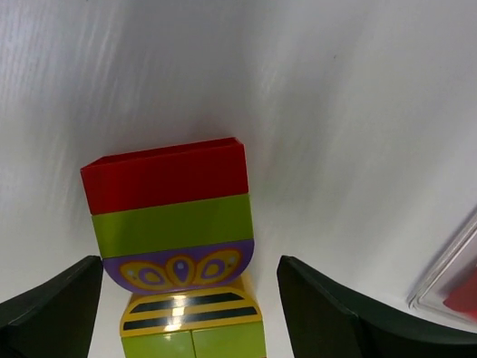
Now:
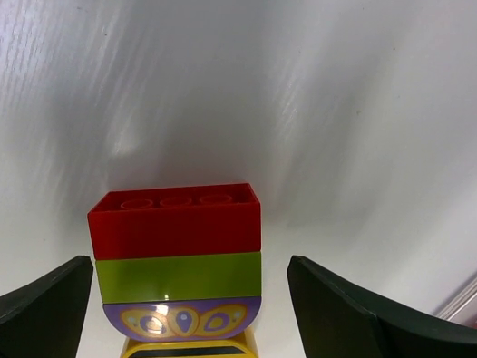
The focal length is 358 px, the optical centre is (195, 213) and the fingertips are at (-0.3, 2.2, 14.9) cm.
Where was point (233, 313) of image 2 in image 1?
[228, 258]
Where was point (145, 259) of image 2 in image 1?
[139, 210]
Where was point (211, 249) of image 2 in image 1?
[201, 195]
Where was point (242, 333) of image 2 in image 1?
[239, 279]
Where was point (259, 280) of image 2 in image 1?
[250, 223]
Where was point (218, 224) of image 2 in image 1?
[205, 169]
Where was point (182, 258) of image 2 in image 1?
[174, 206]
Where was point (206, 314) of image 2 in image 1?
[201, 262]
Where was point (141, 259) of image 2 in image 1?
[135, 210]
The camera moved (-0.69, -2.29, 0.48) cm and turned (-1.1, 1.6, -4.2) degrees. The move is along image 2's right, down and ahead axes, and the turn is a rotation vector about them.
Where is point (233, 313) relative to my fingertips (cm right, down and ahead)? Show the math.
In image 1: (228, 258)
Lens distortion: small
With the camera's turn undone = (228, 258) rotated by (1.1, -1.6, 4.2) degrees = (215, 253)
Parallax in y = 253 − 313 = -60 px
Pixels from centre = 253 − 213 = 40 px
Depth = (focal length × move down − pixels from centre × move ahead) / parallax = (358 × (-2.29) − 40 × 0.48) / (-60) = (-819.82 − 19.2) / (-60) = -839.02 / (-60) = 14.0 cm
Right of the camera = (x − centre x) × depth / focal length = (233 − 195) × 14.0 / 358 = 1.5 cm
Down from the camera = (y − centre y) × depth / focal length = (313 − 213) × 14.0 / 358 = 3.9 cm
Offset = (right, down, depth) − fingertips = (1.5, 3.9, 14.0) − (-0.3, 2.2, 14.9) = (1.8, 1.7, -0.9) cm
Between the fingers? yes
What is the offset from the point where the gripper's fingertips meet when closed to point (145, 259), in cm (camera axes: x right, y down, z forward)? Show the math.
In image 1: (139, 210)
Lens distortion: small
With the camera's turn undone = (139, 210) rotated by (1.1, -1.6, 4.2) degrees = (129, 199)
Parallax in y = 199 − 259 = -60 px
Pixels from centre = 199 − 213 = -14 px
Depth = (focal length × move down − pixels from centre × move ahead) / parallax = (358 × (-2.29) − (-14) × 0.48) / (-60) = (-819.82 − (-6.72)) / (-60) = -813.1 / (-60) = 13.6 cm
Right of the camera = (x − centre x) × depth / focal length = (145 − 195) × 13.6 / 358 = -1.9 cm
Down from the camera = (y − centre y) × depth / focal length = (259 − 213) × 13.6 / 358 = 1.7 cm
Offset = (right, down, depth) − fingertips = (-1.9, 1.7, 13.6) − (-0.3, 2.2, 14.9) = (-1.6, -0.5, -1.3) cm
Between the fingers? maybe
